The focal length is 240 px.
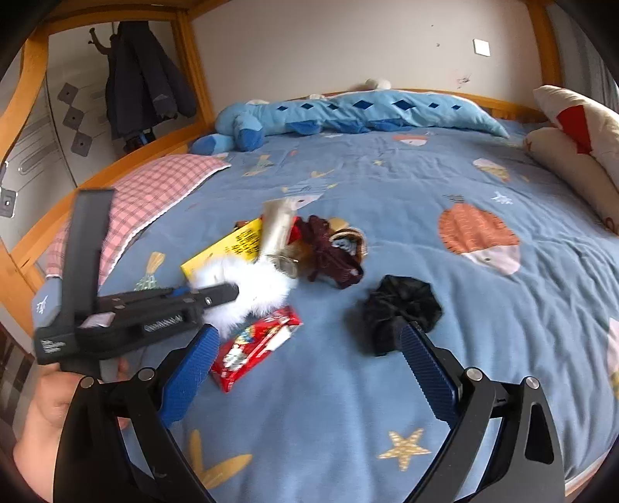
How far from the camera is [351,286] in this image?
254 millimetres

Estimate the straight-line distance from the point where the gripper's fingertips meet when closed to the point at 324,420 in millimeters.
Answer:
95

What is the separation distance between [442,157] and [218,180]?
69.1 centimetres

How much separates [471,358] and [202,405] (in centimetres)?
24.9

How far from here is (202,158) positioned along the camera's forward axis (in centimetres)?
71.4

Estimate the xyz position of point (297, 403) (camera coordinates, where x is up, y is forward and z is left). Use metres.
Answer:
(-0.118, 0.171, 0.009)

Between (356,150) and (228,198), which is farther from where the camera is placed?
(356,150)

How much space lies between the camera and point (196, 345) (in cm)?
9.0

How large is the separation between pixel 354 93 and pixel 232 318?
1052 millimetres

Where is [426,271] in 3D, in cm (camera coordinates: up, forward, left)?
(-1.3, 25.0, -13.5)

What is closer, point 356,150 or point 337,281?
point 337,281

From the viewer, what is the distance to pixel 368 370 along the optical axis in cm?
18.1

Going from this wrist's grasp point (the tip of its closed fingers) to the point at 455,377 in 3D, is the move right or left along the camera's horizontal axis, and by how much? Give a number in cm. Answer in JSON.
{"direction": "right", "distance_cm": 5.3}

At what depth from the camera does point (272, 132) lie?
3.269ft

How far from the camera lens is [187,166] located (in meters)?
0.654

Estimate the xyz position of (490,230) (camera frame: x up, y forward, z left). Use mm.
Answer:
(45, 283, -277)

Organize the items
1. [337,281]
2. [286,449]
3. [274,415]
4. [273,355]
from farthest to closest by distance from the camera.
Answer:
[337,281] → [273,355] → [274,415] → [286,449]

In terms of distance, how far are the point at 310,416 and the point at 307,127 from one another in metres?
1.055

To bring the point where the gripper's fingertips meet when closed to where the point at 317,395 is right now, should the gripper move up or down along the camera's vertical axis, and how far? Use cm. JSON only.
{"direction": "down", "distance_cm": 7.5}

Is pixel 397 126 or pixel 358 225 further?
pixel 397 126

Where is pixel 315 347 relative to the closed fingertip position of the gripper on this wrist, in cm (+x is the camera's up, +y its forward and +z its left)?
(-4.3, 7.9, -0.5)

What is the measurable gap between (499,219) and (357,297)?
291 mm

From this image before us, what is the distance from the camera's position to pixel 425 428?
0.440 ft

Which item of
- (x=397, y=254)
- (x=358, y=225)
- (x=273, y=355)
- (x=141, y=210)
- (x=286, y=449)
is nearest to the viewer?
(x=286, y=449)

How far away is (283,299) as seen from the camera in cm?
23.8

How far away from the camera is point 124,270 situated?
0.363m

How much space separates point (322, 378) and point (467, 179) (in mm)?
519
